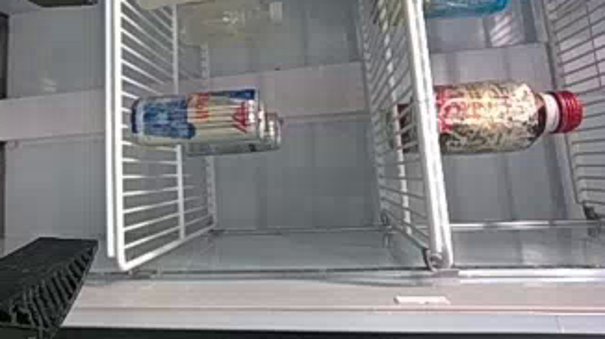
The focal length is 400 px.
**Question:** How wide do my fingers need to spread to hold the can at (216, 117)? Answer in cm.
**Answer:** Approximately 4.9 cm.

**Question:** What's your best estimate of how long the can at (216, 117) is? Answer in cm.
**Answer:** around 13.1 cm

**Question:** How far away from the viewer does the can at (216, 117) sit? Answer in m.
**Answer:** About 0.394 m.

